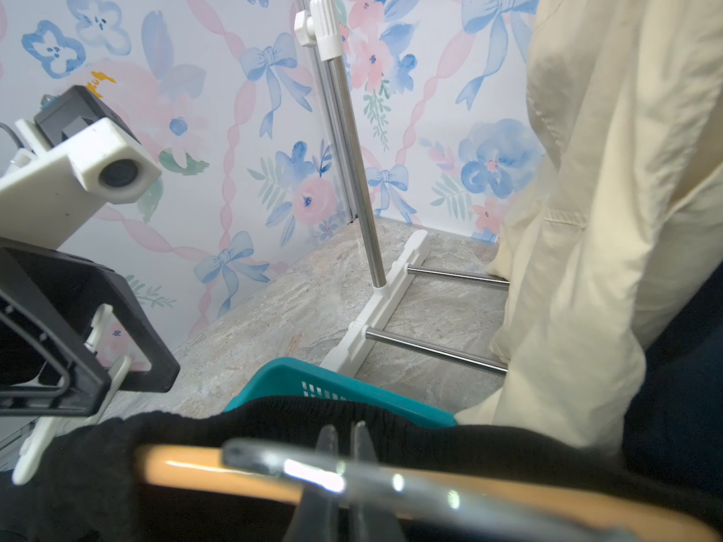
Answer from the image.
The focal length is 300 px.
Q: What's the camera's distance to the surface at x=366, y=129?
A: about 0.75 m
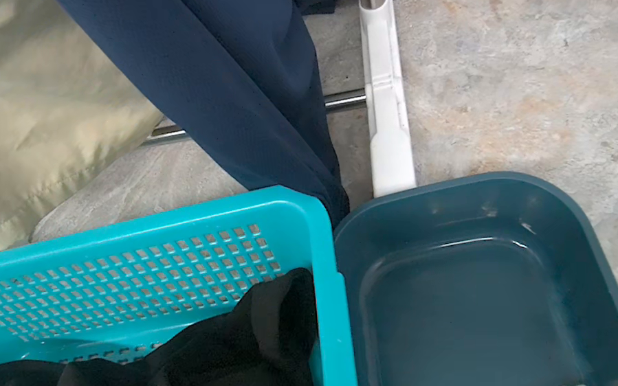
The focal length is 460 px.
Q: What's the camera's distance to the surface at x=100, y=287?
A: about 0.36 m
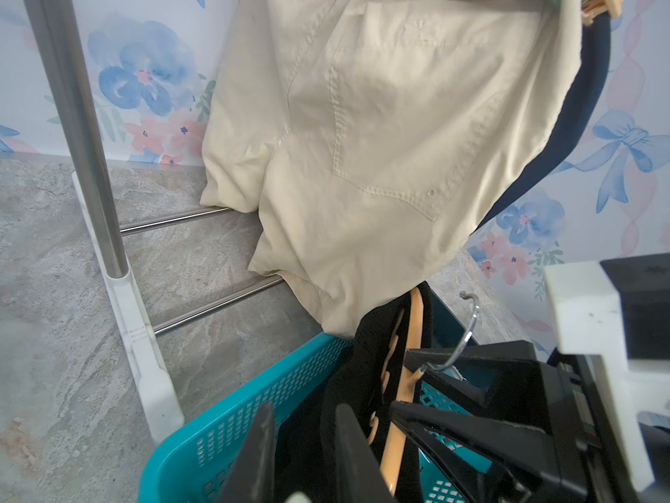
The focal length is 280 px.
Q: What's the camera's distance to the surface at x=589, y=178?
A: about 0.66 m
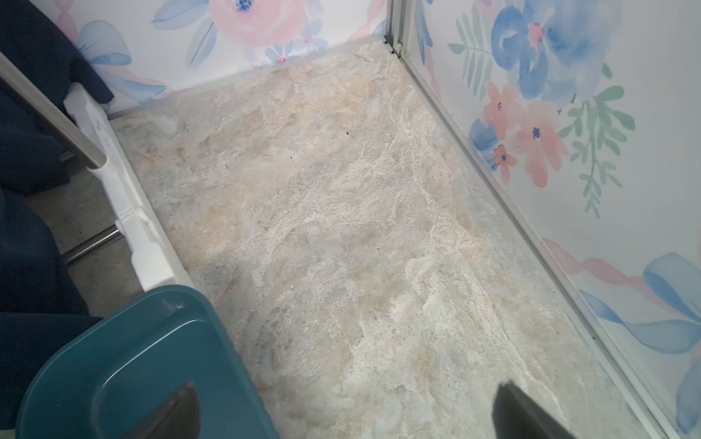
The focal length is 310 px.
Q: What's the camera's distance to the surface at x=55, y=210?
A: about 0.42 m
